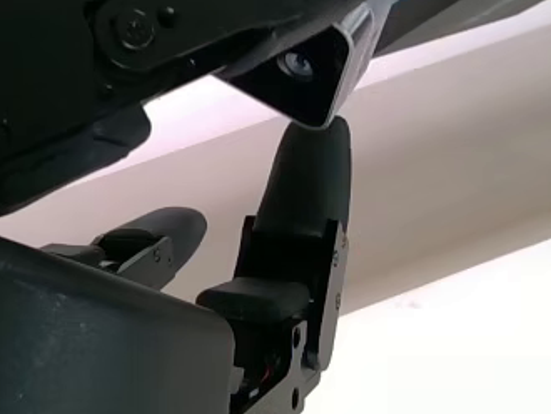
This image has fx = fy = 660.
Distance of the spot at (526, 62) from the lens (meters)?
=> 0.947 m
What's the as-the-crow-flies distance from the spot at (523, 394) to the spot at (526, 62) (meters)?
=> 0.510 m
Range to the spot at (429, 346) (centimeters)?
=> 103.8 cm
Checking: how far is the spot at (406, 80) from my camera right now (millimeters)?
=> 914 mm
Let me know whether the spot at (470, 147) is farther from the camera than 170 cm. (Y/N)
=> N
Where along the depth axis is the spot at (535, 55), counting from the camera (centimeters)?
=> 94.7 cm
